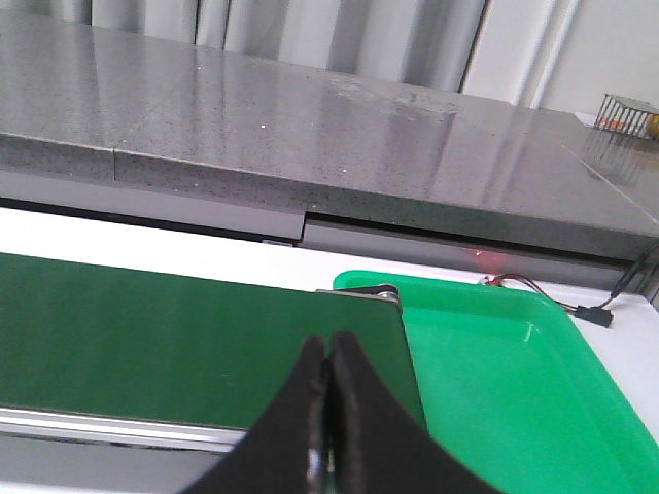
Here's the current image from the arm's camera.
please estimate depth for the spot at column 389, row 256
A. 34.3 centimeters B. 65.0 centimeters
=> B
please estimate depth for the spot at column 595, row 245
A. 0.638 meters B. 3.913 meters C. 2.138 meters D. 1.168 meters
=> A
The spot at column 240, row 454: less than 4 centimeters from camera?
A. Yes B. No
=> B
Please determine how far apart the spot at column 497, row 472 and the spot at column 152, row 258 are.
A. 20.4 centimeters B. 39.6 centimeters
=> B
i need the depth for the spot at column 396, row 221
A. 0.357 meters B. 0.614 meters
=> B
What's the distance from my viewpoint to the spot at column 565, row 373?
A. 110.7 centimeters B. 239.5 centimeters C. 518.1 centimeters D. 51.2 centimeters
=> D
